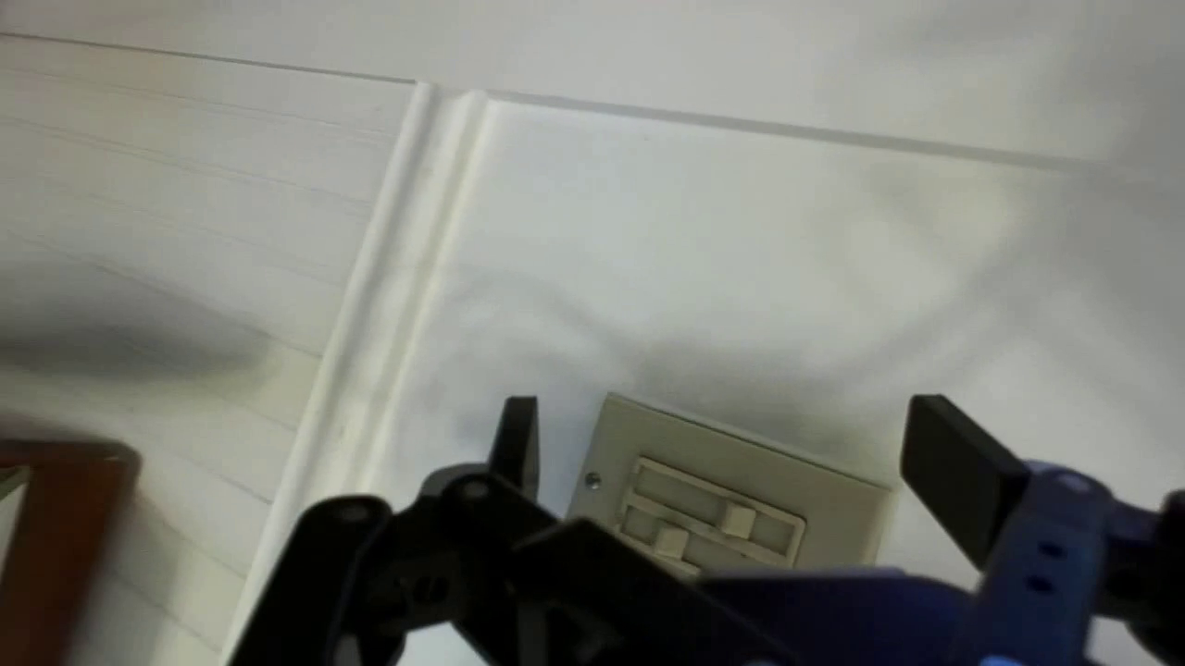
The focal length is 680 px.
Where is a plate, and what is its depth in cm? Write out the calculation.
Position in the image: (649, 425)
Opposite edges: (583, 462), (873, 558)
Size in pixels = √((873 - 583)² + (558 - 462)²) = 305 px
Physical size ≈ 11.2 cm
Depth = focal length · physical size / size in pixels = 680 · 11.2 / 305 = 25.0 cm
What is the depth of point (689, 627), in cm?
7.5
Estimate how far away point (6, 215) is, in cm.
52.8
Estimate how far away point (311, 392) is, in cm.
38.2
